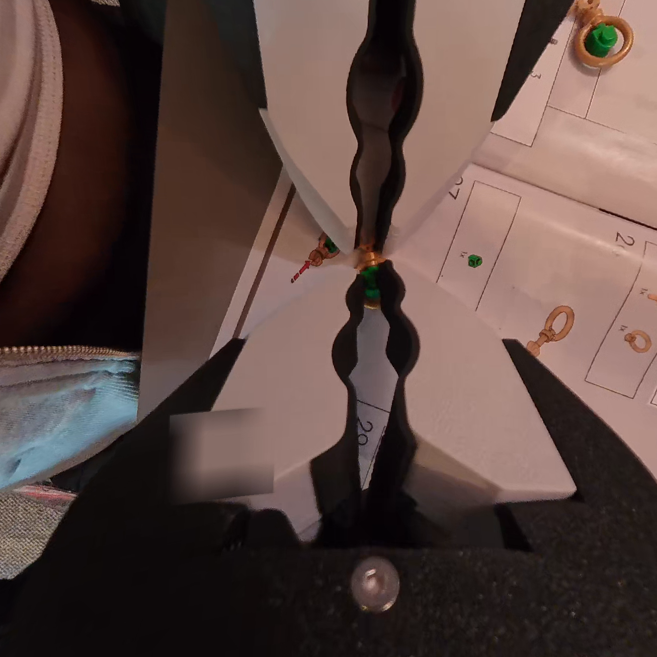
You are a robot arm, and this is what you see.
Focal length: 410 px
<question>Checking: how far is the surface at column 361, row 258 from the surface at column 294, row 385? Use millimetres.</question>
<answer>Roughly 77 mm in a straight line.</answer>
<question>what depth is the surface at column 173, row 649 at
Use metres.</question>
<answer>Maybe 0.049 m.</answer>
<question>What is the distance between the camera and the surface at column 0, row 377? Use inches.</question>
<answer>About 5.6 in from the camera.</answer>
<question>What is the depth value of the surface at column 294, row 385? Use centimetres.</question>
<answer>8.4 cm.</answer>
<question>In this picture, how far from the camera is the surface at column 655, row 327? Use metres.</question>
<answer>It's roughly 0.133 m from the lens.</answer>
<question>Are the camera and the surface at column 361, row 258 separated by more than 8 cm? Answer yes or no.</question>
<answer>yes</answer>
